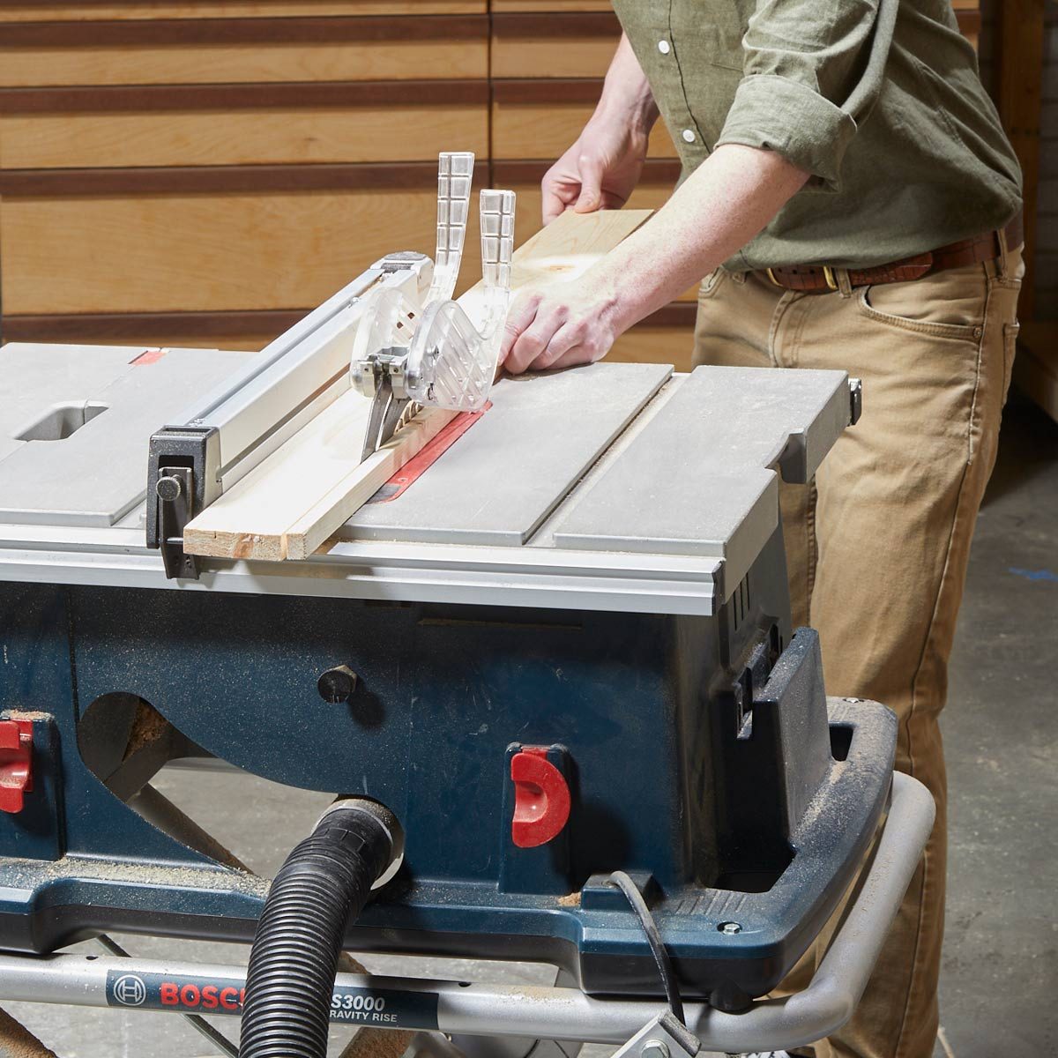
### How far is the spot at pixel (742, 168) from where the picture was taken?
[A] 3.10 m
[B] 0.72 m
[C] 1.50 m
[A]

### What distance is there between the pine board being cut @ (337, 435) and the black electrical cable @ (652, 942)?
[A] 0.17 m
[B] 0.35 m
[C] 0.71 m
[C]

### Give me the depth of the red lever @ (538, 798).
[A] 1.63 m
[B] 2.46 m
[B]

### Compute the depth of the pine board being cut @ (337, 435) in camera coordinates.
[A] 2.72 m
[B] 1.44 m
[A]

